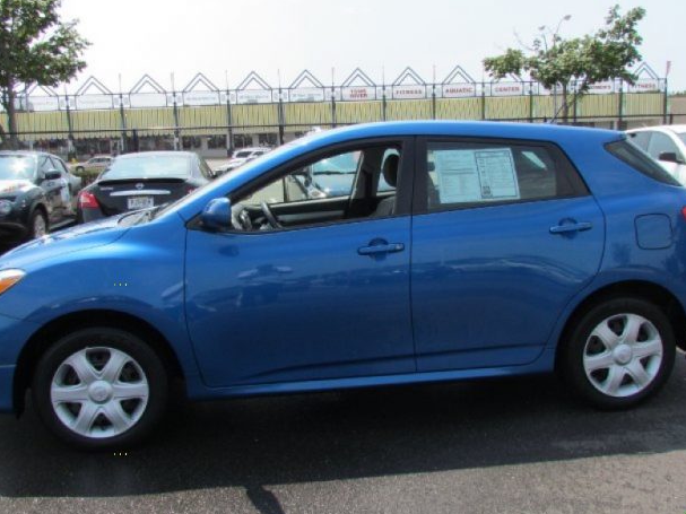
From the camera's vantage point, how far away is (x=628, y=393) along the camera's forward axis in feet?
12.1

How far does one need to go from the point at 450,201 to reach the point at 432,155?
0.93ft

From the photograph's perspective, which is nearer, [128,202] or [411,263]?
[411,263]

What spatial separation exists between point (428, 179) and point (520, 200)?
52 centimetres

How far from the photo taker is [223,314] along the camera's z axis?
3225mm

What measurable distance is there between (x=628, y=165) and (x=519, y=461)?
1781mm

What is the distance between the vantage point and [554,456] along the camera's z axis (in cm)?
328

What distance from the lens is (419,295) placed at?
3339 mm

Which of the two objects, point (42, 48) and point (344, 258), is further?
point (42, 48)

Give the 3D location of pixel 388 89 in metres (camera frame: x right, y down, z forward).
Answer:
(2.82, -10.42, 40.07)

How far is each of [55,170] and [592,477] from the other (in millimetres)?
10099

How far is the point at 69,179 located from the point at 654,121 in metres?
41.7

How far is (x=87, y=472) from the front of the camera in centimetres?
320

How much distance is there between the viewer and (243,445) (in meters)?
3.46

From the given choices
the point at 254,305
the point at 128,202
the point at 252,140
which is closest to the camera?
the point at 254,305

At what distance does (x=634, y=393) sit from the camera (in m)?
3.69

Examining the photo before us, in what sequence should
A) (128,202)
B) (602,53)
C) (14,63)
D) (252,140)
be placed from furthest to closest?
(252,140)
(602,53)
(14,63)
(128,202)

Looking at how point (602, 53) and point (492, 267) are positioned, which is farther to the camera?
point (602, 53)

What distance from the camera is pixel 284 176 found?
352 centimetres

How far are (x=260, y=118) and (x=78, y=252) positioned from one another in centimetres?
4326

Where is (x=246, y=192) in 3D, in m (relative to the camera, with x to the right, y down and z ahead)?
(-0.52, -0.35, 3.49)

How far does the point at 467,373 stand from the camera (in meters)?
3.50

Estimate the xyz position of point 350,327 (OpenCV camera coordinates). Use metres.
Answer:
(0.04, 0.35, 3.32)
